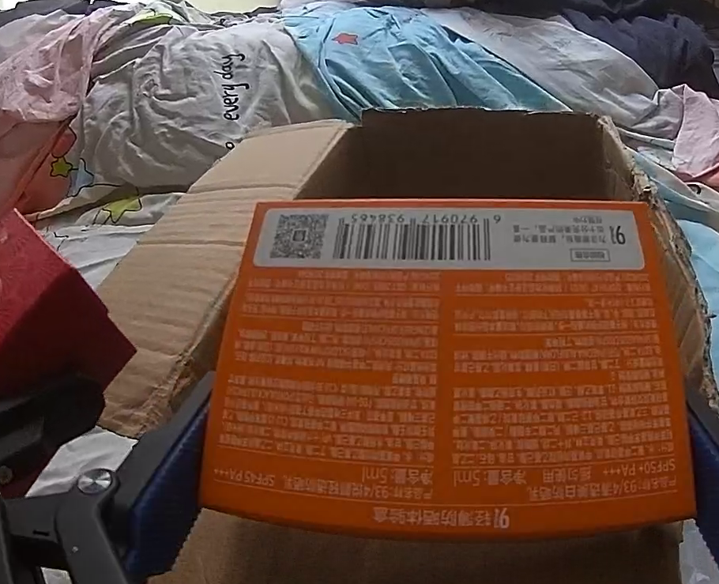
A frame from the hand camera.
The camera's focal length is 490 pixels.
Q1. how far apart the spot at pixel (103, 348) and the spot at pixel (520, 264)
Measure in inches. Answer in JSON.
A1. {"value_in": 4}

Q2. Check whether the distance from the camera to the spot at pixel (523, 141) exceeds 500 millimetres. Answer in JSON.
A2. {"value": false}

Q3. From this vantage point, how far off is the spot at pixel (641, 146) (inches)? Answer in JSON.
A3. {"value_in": 19}

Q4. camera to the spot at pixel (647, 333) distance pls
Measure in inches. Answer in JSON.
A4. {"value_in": 3}

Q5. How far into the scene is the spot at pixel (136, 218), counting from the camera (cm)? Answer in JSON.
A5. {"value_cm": 55}

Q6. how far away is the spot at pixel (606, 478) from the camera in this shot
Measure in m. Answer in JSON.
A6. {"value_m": 0.08}

